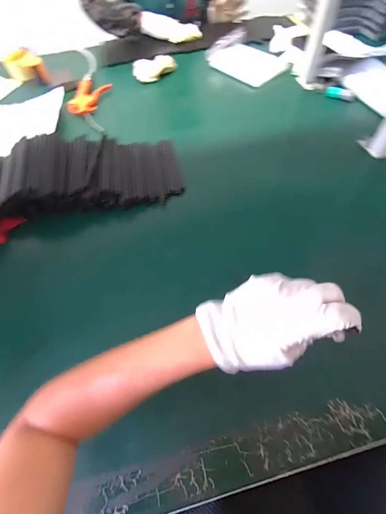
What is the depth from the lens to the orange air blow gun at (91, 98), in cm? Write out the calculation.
Edges: (68, 111), (112, 84)
True size across the view ≈ 13.9 cm
Size in the image = √((112 − 68)² + (111 − 84)²) = 52 px
Focal length ≈ 260 px
Distance from the camera = focal length × true size ÷ size in the image = 260 × 13.9 ÷ 52 = 69.5 cm
